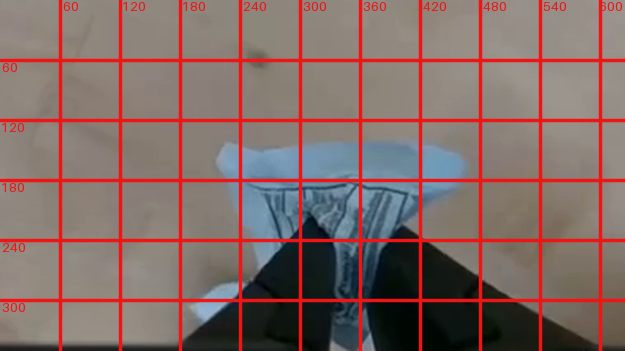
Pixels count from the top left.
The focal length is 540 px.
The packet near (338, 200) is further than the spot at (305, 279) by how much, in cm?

3.2

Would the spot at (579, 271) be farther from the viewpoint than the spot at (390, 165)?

Yes

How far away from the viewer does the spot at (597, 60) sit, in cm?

16.5

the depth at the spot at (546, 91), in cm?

16.7

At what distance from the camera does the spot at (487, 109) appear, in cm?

16.8

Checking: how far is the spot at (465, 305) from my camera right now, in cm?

6.9

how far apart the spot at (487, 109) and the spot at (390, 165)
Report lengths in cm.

7.2

